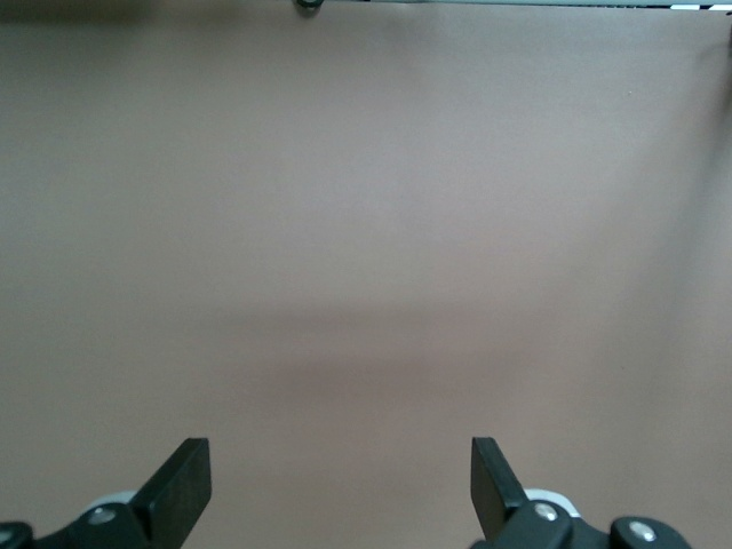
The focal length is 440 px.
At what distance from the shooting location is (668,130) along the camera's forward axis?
0.56 meters

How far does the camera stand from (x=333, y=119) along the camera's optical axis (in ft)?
1.79

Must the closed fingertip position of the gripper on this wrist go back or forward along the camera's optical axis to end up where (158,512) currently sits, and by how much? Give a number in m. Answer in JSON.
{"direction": "back", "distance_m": 0.048}

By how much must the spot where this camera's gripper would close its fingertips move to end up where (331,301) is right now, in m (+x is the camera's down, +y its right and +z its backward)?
(-0.034, -0.039, -0.405)

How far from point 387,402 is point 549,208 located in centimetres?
32.6

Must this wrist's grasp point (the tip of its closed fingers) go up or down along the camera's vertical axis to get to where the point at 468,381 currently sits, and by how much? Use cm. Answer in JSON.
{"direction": "down", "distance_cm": 7.2}

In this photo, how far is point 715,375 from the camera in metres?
0.59

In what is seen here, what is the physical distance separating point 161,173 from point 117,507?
20.30 inches

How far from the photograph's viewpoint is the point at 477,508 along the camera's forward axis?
5.50 inches

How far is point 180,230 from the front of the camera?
555 millimetres

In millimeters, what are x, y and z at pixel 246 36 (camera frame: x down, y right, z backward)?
(-295, -149, -532)

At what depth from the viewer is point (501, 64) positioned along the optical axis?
54.3cm

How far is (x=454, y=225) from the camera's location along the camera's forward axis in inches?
22.15

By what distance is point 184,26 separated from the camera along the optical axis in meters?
0.53

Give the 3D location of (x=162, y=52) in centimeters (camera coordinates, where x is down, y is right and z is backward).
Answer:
(-27.6, -25.0, -53.2)

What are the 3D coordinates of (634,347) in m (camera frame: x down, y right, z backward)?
(0.090, 0.352, -0.585)

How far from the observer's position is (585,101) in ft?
1.80

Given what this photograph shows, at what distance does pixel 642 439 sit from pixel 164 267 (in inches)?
26.56

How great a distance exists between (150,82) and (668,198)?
0.67 metres

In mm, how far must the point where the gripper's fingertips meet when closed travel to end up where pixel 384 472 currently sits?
474

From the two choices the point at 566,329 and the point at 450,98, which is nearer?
the point at 450,98

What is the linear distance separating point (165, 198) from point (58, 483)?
1.330 feet

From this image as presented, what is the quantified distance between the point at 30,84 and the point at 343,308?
0.47 meters
